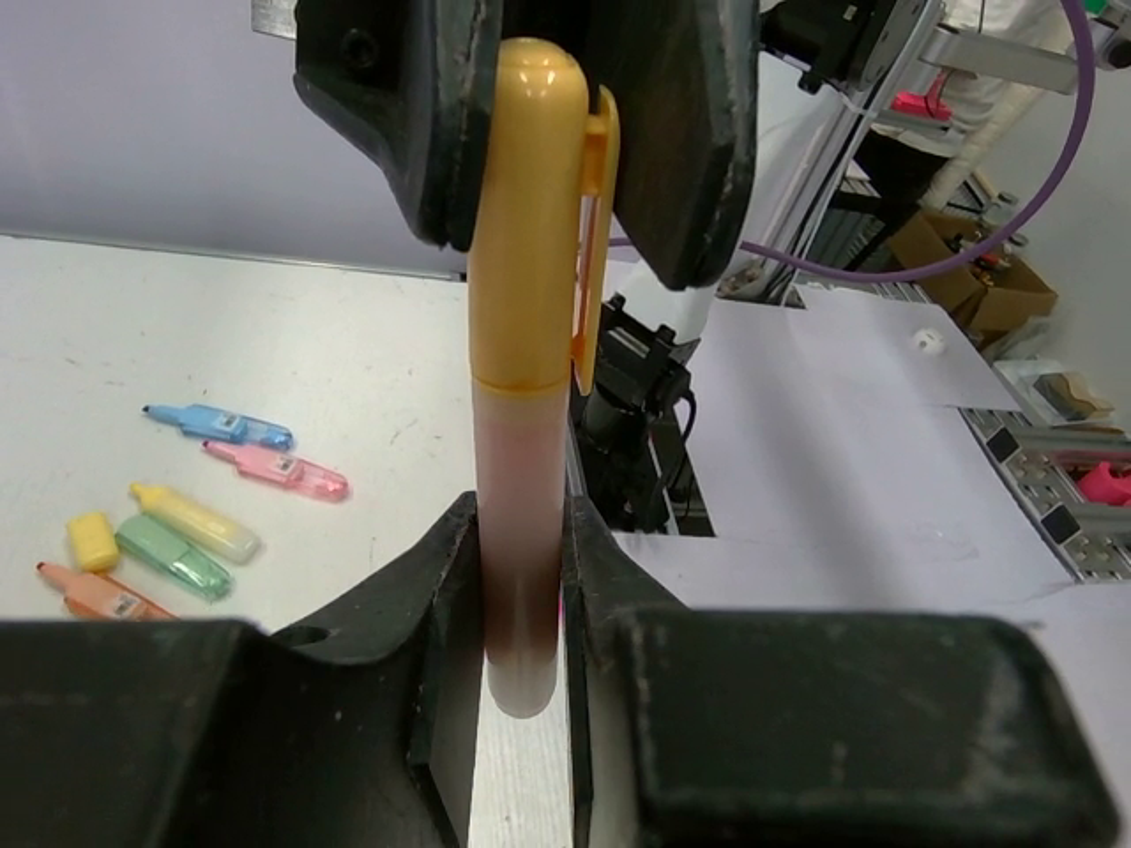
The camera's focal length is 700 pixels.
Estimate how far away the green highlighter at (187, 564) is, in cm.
48.7
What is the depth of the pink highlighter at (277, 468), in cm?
54.3
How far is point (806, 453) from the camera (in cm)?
70.6
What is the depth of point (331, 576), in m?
0.490
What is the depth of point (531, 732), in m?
0.448
